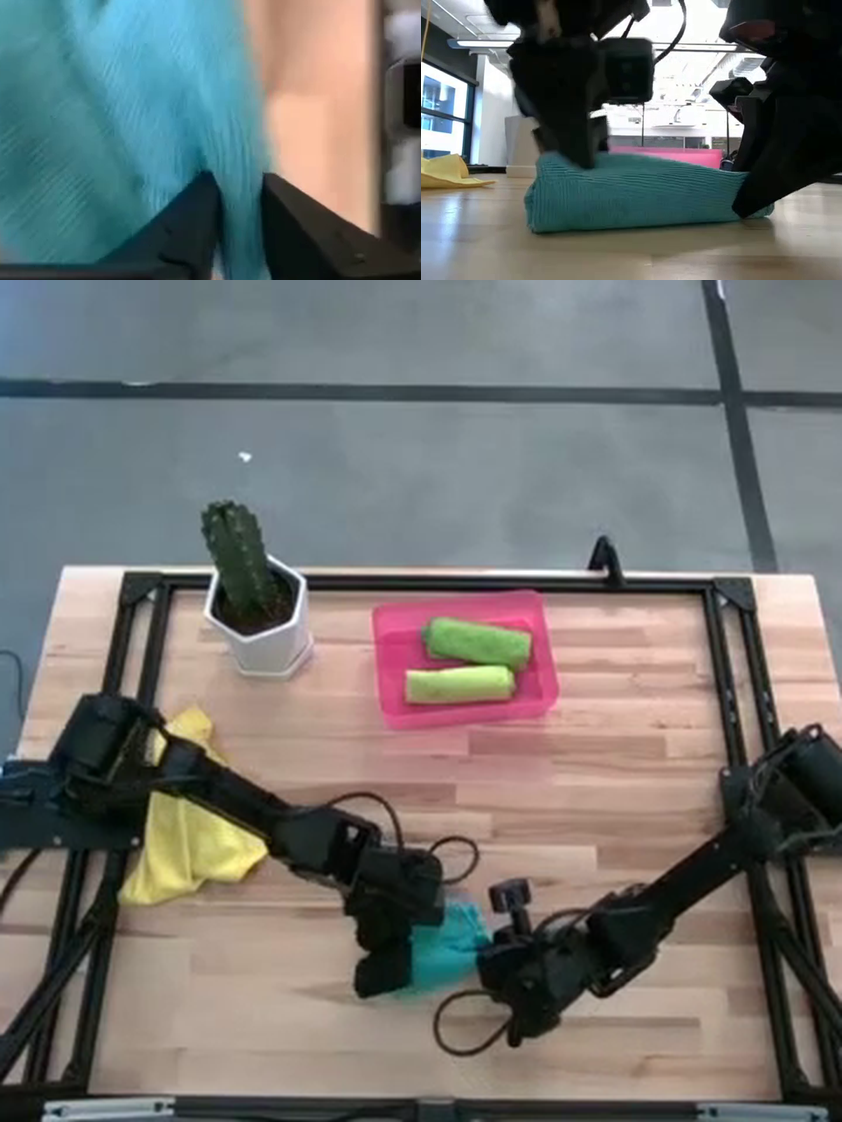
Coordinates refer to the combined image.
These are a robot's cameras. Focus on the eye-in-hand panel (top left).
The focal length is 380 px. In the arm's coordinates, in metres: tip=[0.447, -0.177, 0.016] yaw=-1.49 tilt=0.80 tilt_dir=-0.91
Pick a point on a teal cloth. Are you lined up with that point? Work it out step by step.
Teal cloth: pixel (230, 165)
Spot straight below the gripper: (183, 184)
Error right in the picture ≈ -0.009 m, after correcting for the viewing angle (in raw pixels, the point is right of the landing spot)
Error up in the picture ≈ 0.009 m
Picture right, in the arm's axes = (cos(yaw), sin(yaw)) = (cos(-1.49), sin(-1.49)) = (0.081, -0.997)
Picture up, in the arm's axes = (-sin(yaw), cos(yaw)) = (0.997, 0.081)
Move = error right · picture right + error up · picture up = -0.009 · (0.081, -0.997) + 0.009 · (0.997, 0.081) = (0.008, 0.010) m
Goal = tip + move = (0.447, -0.177) + (0.008, 0.010) = (0.455, -0.167) m
Length of the move = √(0.008² + 0.010²) = 0.013 m
Lined up (within 0.02 m)? 0.013 < 0.02, so yes
